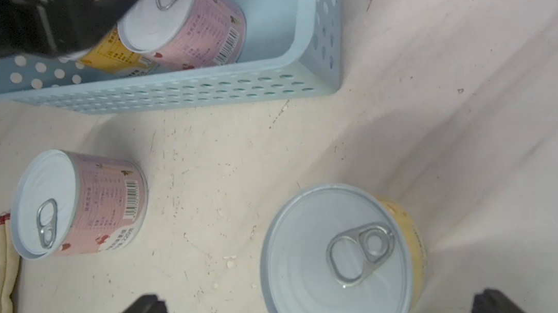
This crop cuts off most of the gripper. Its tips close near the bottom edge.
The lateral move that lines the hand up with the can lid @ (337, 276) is 0.9 cm right.
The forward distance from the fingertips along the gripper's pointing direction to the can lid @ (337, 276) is 5.1 cm.
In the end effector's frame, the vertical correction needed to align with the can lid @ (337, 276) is 4.7 cm down.
